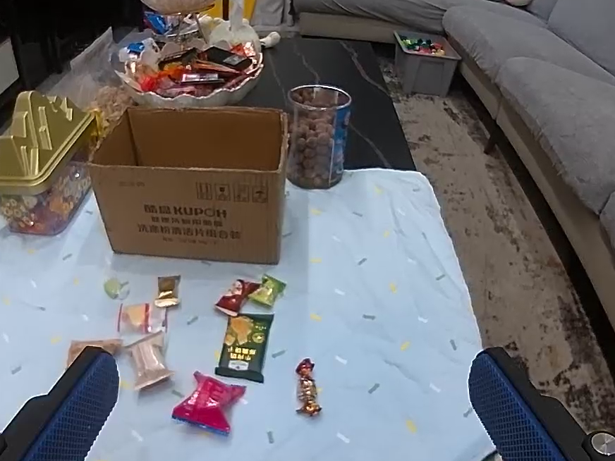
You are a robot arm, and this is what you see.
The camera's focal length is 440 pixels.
[request] If I put my fingers on the right side of the pink packet @ (209, 402), from the camera's view, are they between the pink packet @ (209, 402) and the twisted candy @ (307, 388)?
[reply] yes
[request] If the cardboard box @ (193, 194) had to be moved to sit on the centre marker, should it go left or right?
[reply] right
